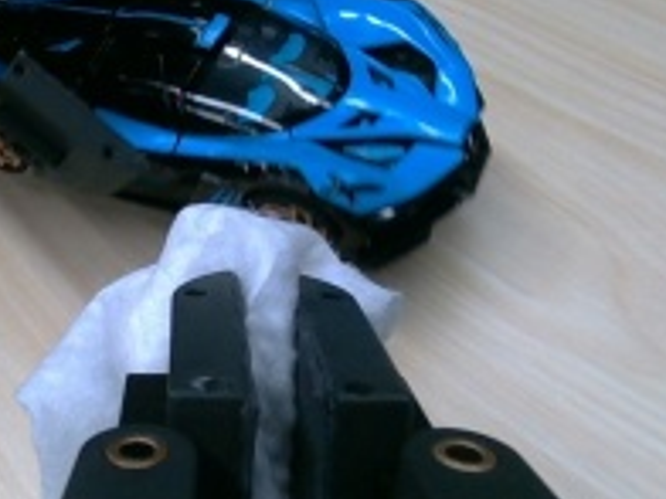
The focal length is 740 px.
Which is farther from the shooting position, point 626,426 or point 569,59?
point 569,59

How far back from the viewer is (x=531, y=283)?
19.7 centimetres

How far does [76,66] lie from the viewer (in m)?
0.186

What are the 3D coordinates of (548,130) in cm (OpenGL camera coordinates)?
(6.0, 3.4, -23.1)

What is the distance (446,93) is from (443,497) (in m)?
0.132

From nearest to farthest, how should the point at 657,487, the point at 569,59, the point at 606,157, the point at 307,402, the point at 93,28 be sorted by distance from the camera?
the point at 307,402
the point at 657,487
the point at 93,28
the point at 606,157
the point at 569,59

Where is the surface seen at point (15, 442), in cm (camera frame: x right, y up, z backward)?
(-7.8, -4.8, -17.1)

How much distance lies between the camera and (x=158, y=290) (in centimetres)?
9.2

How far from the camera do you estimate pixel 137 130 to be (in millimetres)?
176

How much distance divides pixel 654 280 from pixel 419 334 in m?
0.057

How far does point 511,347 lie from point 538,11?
13.4 cm

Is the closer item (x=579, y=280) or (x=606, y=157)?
(x=579, y=280)

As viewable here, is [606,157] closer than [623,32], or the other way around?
[606,157]

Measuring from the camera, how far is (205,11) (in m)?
0.192

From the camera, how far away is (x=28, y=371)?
18.4cm

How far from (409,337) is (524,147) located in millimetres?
73

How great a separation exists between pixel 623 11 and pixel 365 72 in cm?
12.3

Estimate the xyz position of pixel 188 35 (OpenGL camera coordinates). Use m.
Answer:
(-0.037, 0.055, -0.187)

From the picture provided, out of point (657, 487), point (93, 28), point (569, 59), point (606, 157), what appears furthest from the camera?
point (569, 59)

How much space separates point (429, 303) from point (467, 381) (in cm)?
2.3

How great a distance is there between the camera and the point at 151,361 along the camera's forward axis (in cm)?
8.6

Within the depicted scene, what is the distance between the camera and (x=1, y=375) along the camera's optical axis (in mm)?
183

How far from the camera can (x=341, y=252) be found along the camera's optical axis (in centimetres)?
17.5
